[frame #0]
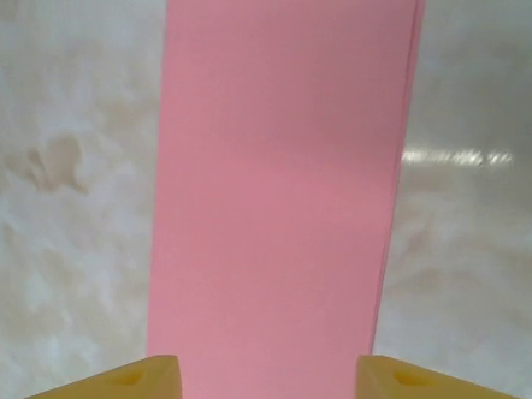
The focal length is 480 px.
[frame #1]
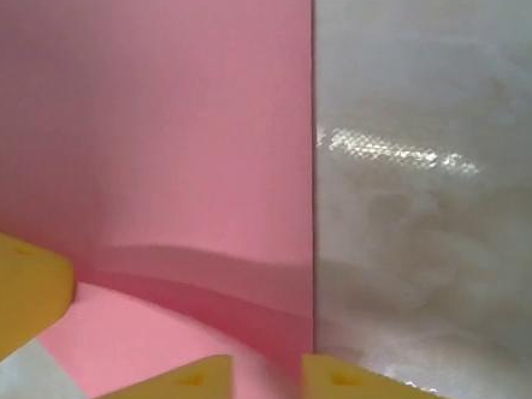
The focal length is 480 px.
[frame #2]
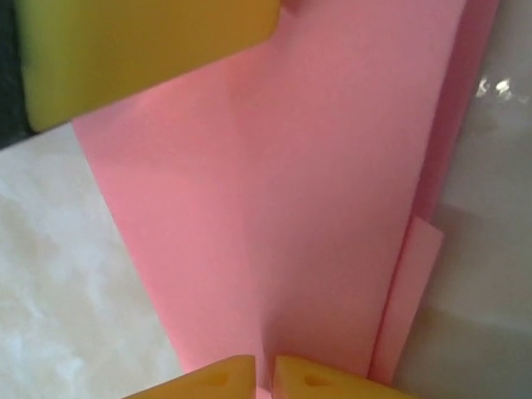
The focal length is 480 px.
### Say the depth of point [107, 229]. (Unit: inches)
4.4 inches

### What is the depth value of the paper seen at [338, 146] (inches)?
2.9 inches

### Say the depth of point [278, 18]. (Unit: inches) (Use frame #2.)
2.8 inches

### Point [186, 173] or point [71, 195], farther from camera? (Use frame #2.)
point [71, 195]

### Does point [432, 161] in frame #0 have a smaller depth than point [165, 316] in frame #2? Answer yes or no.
no

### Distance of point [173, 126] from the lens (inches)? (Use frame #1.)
5.2 inches

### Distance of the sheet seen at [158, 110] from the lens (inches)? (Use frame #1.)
5.2 inches

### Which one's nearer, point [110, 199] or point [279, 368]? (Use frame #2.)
point [279, 368]

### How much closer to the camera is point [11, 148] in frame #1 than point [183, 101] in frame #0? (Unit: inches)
1.2 inches

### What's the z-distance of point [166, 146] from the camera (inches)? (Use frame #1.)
5.2 inches

